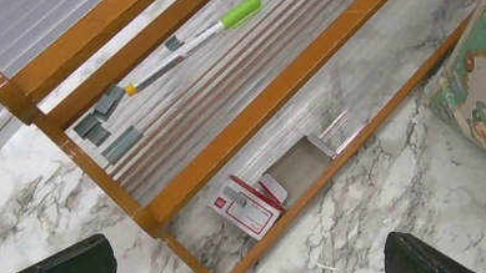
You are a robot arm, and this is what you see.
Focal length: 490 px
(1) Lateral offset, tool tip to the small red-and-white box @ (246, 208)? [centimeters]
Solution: The side-to-side move that centers the gripper on the small red-and-white box @ (246, 208) is 1.7 cm to the left.
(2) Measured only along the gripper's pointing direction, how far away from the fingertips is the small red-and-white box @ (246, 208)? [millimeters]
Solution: The forward distance from the fingertips along the gripper's axis to the small red-and-white box @ (246, 208) is 221 mm.
